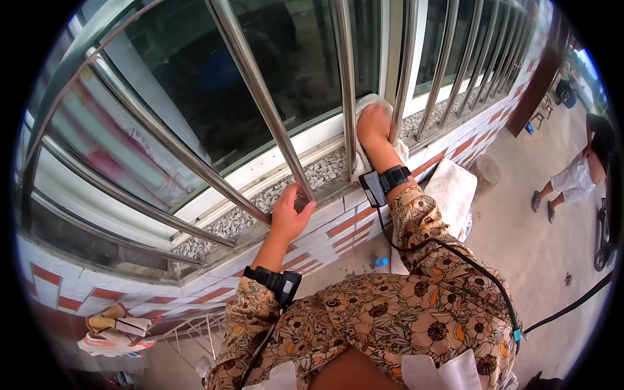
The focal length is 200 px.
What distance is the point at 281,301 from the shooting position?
1.093ft

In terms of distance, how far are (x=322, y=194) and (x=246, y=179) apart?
180 mm

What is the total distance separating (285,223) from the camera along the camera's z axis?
0.368 m

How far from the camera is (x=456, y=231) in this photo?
602 mm

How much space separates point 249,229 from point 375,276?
0.283 m

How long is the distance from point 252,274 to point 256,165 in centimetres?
23.4

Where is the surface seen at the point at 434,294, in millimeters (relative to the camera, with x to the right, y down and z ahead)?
(135, 111, 182)

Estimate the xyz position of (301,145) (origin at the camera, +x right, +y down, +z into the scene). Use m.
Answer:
(-0.040, -0.126, 0.460)

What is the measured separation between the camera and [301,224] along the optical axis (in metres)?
0.374

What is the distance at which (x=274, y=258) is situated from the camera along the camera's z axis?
1.186 feet

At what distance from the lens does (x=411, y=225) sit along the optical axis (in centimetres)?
34.0

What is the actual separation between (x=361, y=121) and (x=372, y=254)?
3.656 feet

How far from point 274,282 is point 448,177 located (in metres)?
0.691

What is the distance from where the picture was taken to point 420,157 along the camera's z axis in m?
0.536

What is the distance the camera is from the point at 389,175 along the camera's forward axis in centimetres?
36.0

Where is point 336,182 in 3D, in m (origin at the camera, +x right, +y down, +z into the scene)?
(0.041, -0.035, 0.442)

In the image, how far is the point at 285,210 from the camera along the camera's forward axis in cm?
36.4

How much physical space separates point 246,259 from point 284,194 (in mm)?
213
